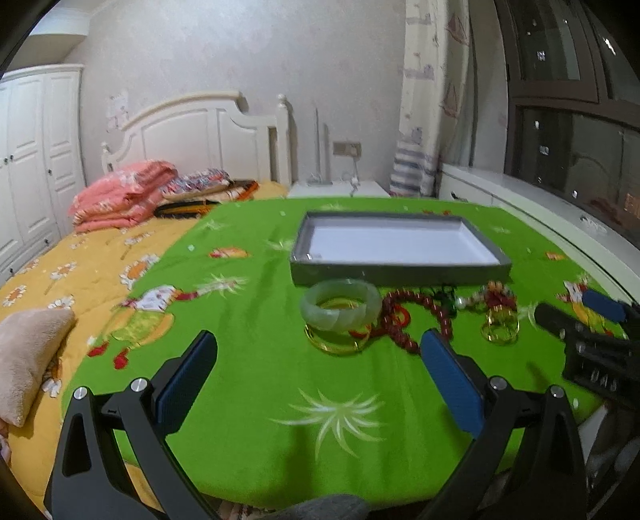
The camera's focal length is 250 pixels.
<question>farther from camera: the point at (333,441) or the point at (377,129)?</question>
<answer>point at (377,129)</answer>
<question>depth from camera for the point at (313,473)
[millimetres] Leave out the unit.</question>
<answer>113</answer>
<question>Along the viewing direction, how far away is the point at (293,308)? [millimetres] Leave out the unit.</question>
<answer>254</answer>
<question>The point at (420,431) — depth? [millimetres] Leave out the unit.</question>
<answer>132</answer>
<question>closer to camera: the point at (199,405) or the point at (206,261)?</question>
<answer>point at (199,405)</answer>
